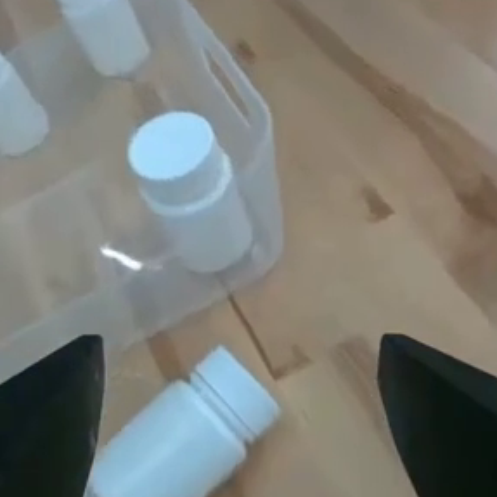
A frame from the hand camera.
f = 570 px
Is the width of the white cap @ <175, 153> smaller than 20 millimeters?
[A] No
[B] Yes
A
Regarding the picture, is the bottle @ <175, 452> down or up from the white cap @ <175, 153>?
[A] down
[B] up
A
